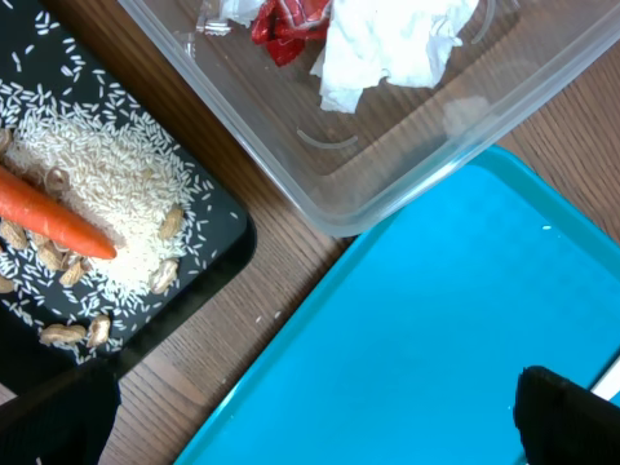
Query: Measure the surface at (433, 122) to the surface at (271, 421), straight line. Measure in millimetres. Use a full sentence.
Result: The vector from the surface at (433, 122) to the surface at (271, 421) has a length of 245 mm.
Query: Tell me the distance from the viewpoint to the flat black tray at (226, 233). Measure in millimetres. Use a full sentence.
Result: The flat black tray at (226, 233) lies at roughly 279 mm from the camera.
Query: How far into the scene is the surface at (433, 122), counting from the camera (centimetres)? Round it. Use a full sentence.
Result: Along the camera's viewing axis, the surface at (433, 122) is 27 cm out.
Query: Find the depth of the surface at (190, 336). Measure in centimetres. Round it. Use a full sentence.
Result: Looking through the camera, the surface at (190, 336) is about 30 cm away.
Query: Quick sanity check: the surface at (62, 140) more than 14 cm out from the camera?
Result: yes
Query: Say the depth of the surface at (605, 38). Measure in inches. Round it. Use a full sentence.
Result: The surface at (605, 38) sits 6 in from the camera.
